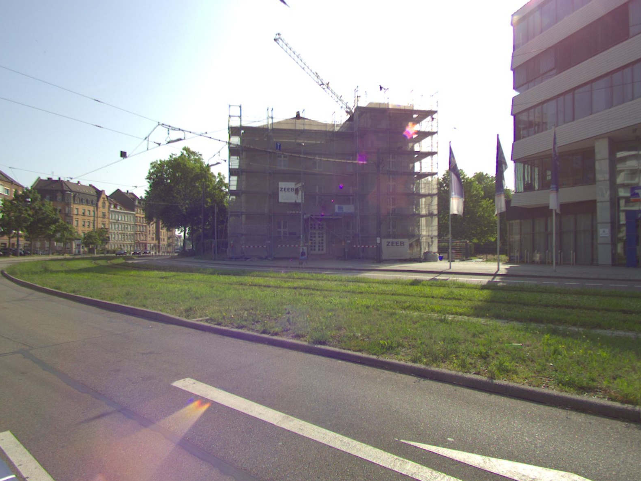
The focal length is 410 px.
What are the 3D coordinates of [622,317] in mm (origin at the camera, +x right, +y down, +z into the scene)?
(5535, 1372, 7841)

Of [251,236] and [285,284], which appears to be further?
[251,236]

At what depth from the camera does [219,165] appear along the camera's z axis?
66.1 feet

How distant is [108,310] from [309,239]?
89.0ft

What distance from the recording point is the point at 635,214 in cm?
2630

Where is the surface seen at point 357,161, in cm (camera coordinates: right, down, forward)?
(347, -738, 3920)

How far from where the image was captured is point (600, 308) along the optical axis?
8933 mm

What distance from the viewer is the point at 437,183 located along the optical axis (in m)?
40.8

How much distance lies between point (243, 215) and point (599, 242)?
27.7 meters

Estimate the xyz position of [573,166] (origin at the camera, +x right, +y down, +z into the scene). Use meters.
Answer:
(18.62, -5.35, 31.17)

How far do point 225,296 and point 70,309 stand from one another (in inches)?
148

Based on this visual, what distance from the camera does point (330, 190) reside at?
1638 inches

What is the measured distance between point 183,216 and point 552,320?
56521 millimetres

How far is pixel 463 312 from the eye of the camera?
8244 mm

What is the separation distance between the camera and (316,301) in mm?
9621

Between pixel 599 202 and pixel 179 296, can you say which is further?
pixel 599 202

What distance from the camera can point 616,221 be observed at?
28755 mm

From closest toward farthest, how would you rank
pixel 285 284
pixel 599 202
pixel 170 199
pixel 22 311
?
pixel 22 311, pixel 285 284, pixel 599 202, pixel 170 199

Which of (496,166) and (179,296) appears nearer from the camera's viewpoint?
(179,296)

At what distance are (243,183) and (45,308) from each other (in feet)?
94.6

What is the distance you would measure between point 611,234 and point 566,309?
23.4 m

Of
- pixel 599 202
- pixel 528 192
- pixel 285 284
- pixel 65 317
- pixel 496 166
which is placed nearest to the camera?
pixel 65 317

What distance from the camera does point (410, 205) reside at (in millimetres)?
41817
